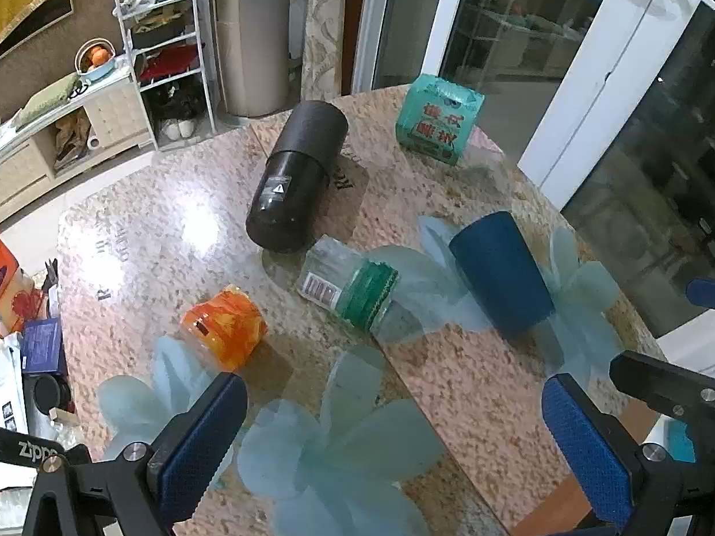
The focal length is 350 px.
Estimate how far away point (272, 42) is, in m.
1.234
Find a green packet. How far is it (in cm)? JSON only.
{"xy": [437, 114], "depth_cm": 40.4}
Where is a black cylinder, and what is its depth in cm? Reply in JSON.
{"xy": [299, 167], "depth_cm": 33.2}
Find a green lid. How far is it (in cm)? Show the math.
Position in the image: (377, 278)
Edge pixels: (350, 323), (383, 263)
Span in the image = √((383 − 350)² + (323 − 263)²) = 68 px
Physical span ≈ 5.9 cm
Depth = focal length × physical span / span in the image = 350 × 5.9 / 68 = 30.4 cm
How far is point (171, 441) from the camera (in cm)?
6.9
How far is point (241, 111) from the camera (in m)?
1.454
